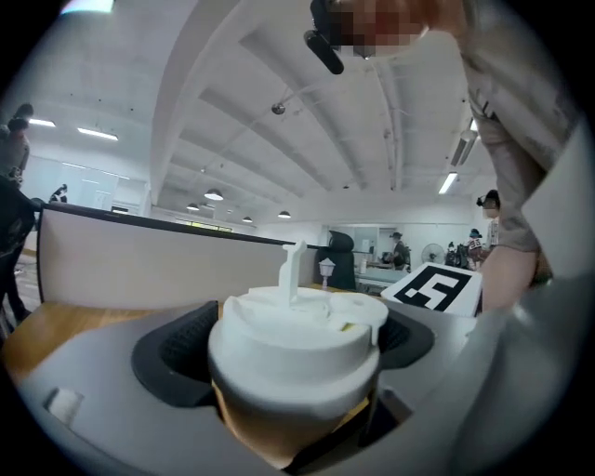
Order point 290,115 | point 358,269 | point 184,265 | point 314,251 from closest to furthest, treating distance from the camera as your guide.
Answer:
point 184,265 → point 314,251 → point 358,269 → point 290,115

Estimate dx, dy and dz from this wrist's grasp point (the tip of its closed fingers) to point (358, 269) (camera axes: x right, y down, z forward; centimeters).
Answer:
(71.0, 33.1, 139.7)

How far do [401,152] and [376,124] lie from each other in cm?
96.6

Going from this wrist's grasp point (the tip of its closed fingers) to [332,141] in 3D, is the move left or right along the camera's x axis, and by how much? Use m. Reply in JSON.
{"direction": "right", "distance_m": 0.968}

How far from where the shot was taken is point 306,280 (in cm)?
96.5

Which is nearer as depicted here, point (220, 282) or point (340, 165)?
point (220, 282)

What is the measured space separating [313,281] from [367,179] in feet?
17.64

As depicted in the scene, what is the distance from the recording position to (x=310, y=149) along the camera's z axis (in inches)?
150.74

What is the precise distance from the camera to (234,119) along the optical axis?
277.2 centimetres

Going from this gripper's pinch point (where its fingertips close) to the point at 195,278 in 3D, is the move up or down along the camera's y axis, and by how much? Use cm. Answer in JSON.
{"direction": "down", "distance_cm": 9.4}

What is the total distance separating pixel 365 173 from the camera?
453.4cm

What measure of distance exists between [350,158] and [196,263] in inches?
187.63

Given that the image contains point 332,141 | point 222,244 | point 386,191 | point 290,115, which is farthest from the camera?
point 386,191

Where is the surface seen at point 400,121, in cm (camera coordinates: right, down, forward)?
(204.2, -224.3, 190.0)

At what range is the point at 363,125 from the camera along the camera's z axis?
252.2cm

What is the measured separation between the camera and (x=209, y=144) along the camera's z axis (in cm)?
360.0

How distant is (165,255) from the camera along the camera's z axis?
33.4 cm

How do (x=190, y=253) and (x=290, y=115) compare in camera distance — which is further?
(x=290, y=115)

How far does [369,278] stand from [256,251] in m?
1.26

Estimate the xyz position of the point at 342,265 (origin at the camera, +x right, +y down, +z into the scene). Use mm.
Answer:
(400, 255, 1152)

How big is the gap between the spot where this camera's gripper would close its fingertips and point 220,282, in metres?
0.49

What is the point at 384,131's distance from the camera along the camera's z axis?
2475mm

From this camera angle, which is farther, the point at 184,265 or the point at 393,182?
the point at 393,182

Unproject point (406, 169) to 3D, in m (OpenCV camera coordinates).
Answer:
(3.520, -2.100, 3.528)

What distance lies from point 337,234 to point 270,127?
3.55 meters

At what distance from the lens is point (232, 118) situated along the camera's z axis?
2.74 metres

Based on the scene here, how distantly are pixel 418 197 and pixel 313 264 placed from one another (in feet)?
18.41
